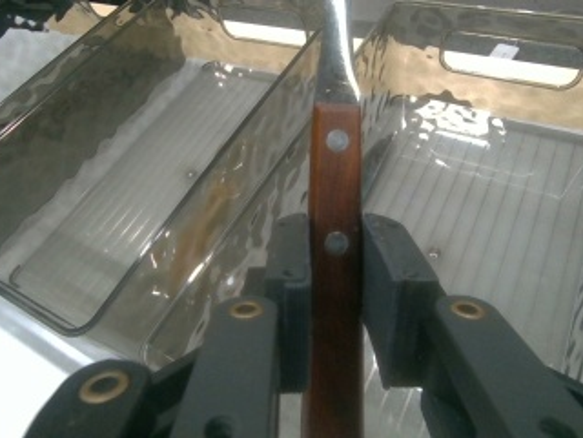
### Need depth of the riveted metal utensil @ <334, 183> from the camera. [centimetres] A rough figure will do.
9 centimetres

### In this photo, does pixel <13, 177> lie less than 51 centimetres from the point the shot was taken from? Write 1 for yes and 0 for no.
1

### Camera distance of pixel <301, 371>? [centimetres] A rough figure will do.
7 centimetres

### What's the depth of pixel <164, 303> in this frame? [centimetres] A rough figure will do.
20 centimetres

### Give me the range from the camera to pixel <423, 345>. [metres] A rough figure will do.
0.07 metres

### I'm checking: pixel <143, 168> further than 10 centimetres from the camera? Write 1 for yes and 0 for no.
1

